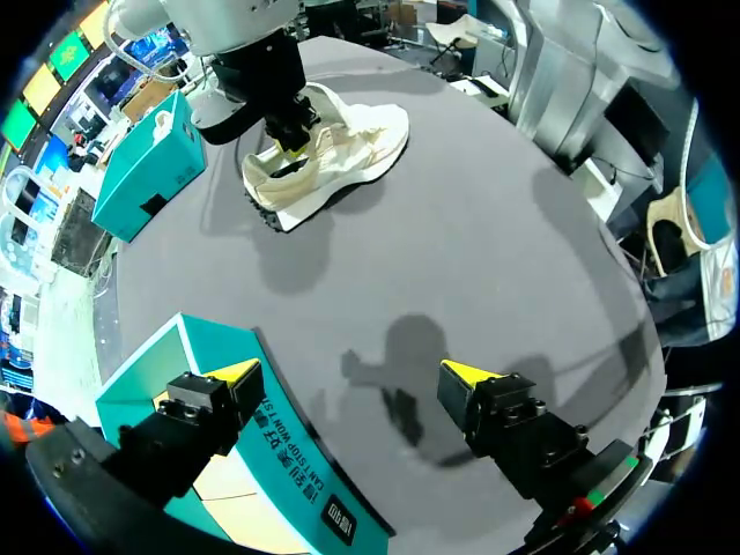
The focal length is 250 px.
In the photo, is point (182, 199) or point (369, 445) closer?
point (369, 445)

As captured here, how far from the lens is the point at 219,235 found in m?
0.367

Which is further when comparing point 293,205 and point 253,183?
point 293,205

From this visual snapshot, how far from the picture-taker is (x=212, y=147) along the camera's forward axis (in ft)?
1.510

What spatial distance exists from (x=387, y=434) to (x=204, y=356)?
22.3cm

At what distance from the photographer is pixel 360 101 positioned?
17.15 inches

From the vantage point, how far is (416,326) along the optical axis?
11.37 inches

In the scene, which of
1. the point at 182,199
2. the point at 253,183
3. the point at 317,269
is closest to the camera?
the point at 253,183

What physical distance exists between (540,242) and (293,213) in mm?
376

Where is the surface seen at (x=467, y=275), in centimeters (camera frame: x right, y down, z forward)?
(13.8, -0.1, 30.0)

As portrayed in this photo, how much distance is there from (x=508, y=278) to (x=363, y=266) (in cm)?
19.9

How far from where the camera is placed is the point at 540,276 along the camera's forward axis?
284mm

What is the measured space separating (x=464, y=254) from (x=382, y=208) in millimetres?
133

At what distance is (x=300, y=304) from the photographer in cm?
31.4

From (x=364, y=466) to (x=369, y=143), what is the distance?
43.4 cm

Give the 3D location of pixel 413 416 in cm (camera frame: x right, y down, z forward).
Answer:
(6.2, 16.9, 25.6)

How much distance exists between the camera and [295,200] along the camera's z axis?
0.321 meters

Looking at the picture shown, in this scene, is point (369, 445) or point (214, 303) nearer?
point (369, 445)

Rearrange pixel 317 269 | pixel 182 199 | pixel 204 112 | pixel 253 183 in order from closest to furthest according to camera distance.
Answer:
pixel 204 112 < pixel 253 183 < pixel 317 269 < pixel 182 199

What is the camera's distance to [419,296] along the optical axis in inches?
11.79

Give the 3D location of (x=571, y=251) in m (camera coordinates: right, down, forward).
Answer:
(0.340, -0.041, 0.286)

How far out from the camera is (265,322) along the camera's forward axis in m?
0.312

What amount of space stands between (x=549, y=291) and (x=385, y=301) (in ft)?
0.795
